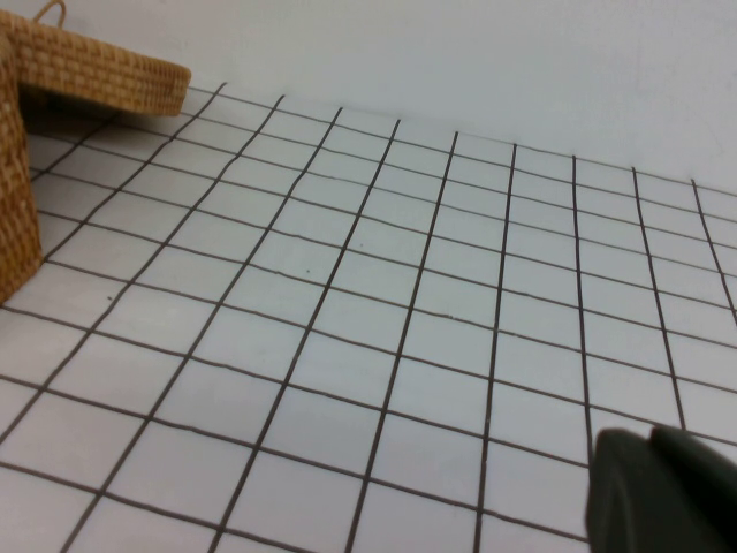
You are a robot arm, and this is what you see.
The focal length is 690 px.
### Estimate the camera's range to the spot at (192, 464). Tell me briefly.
About 0.300 meters.

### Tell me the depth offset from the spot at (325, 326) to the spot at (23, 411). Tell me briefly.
About -0.071 meters.

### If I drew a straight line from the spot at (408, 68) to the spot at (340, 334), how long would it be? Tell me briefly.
Just about 0.261 meters.

